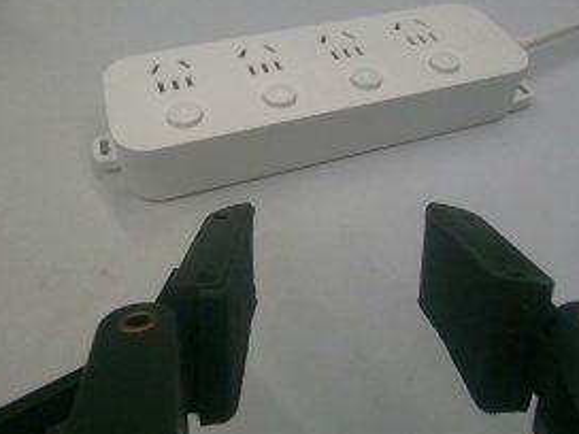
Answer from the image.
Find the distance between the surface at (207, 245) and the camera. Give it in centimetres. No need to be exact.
Roughly 9 cm from the viewpoint.
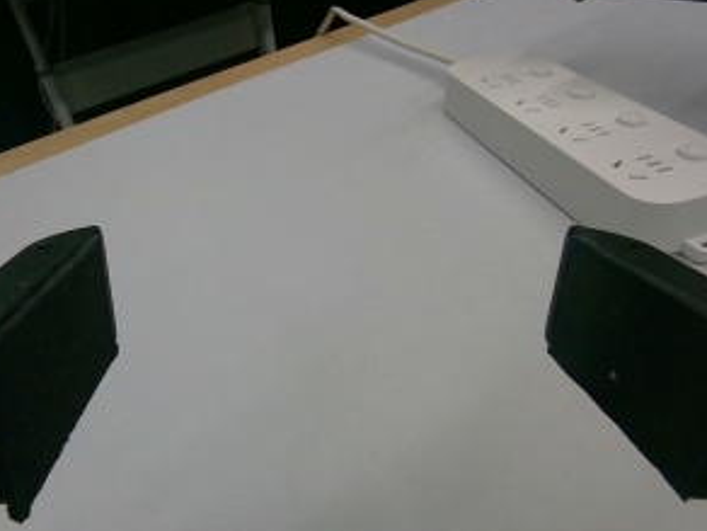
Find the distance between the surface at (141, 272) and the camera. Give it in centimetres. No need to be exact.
Roughly 28 cm from the viewpoint.
